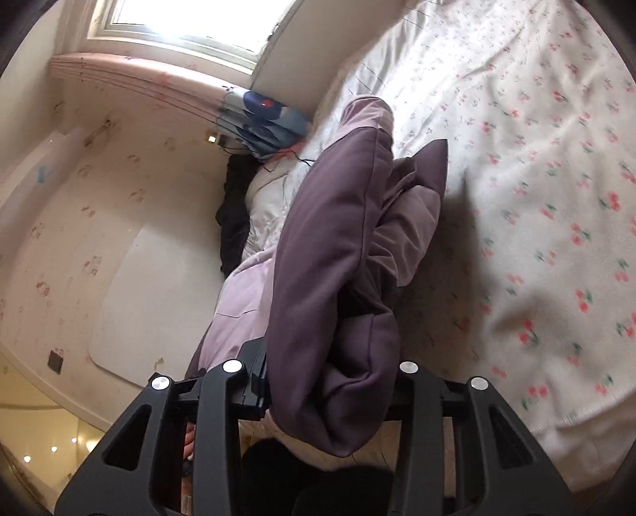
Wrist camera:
[INFO] estimated depth of the point at (188, 292) (mm): 1100
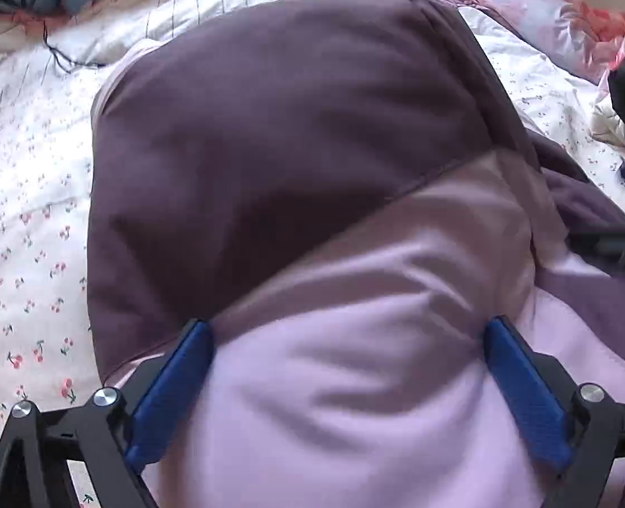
[INFO] estimated depth of the point at (225, 328) (mm): 110
